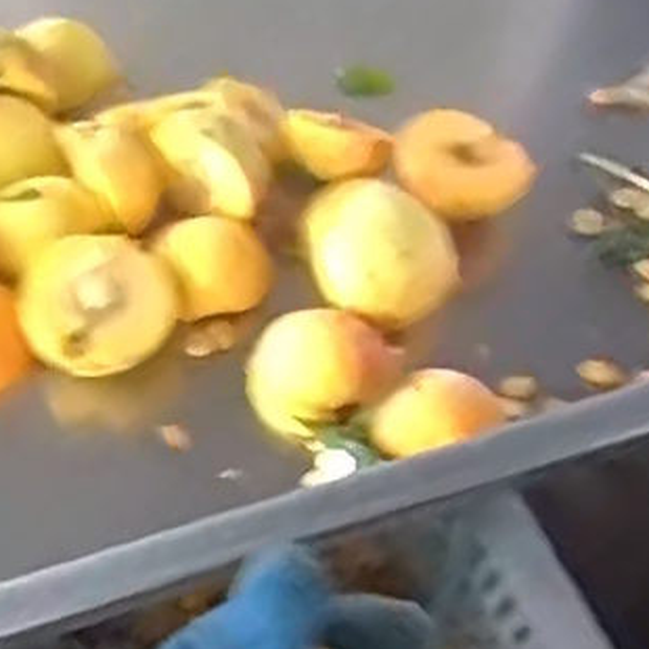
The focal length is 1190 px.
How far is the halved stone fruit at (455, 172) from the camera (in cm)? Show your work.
Edges: (405, 122), (512, 205)
Real size ≈ 6.8 cm
Size in the image = √((512 - 405)² + (205 - 122)²) = 135 px
Distance = focal length × real size / size in the image = 1190 × 6.8 / 135 = 59.9 cm
